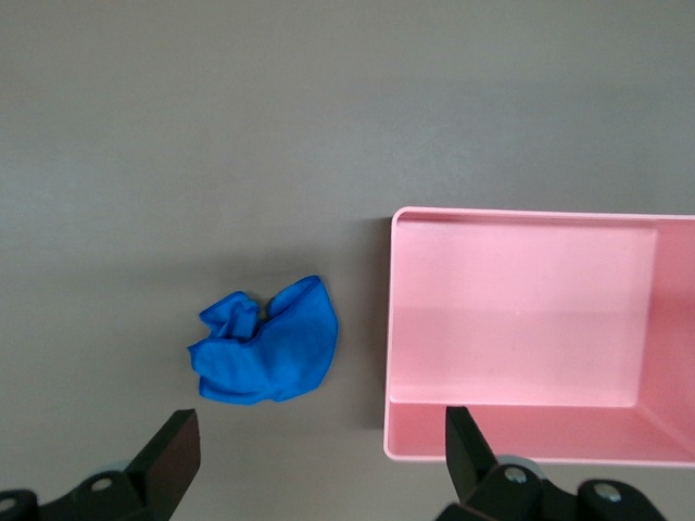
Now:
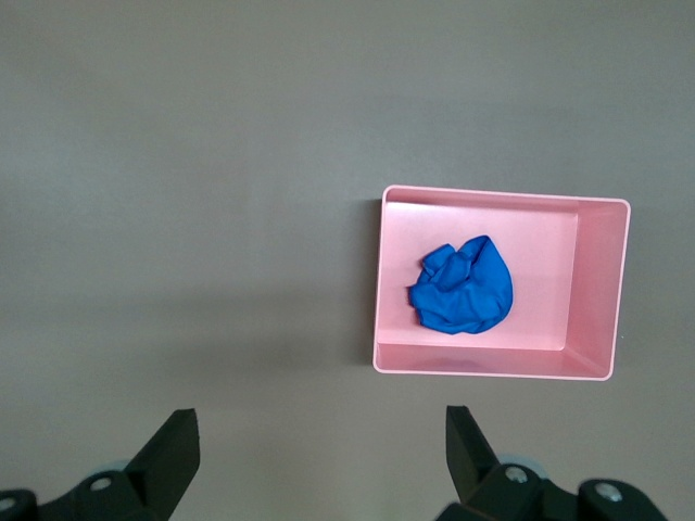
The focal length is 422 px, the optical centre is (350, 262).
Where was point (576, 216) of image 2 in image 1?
[654, 232]
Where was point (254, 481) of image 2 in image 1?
out of view
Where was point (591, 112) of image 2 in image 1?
[677, 89]
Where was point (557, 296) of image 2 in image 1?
[626, 338]
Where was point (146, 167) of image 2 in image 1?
[84, 186]
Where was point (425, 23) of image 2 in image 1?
out of view
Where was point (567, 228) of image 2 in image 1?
[641, 249]
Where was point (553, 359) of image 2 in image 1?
[620, 423]
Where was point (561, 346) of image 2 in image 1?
[632, 402]
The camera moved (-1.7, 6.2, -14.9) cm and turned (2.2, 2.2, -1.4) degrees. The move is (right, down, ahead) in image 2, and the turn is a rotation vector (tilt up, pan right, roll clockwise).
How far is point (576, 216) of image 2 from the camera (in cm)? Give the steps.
Same point in image 1: (654, 232)
Lens distortion: small
Corrected for the turn = (654, 232) rotated by (-2.2, -2.2, 1.4) degrees = (630, 256)
Disparity in x = 630 − 576 = 54 px
Pixels from centre = 630 − 350 = 280 px
Depth = (focal length × move right − pixels from centre × move ahead) ÷ disparity = (422 × (-1.7) − 280 × (-14.9)) ÷ 54 = (-717.4 − (-4172)) ÷ 54 = 3454.6 ÷ 54 = 64.0 cm
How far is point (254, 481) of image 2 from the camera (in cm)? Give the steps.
Same point in image 1: out of view, so can't triangulate
Depth ≈ 66.5 cm
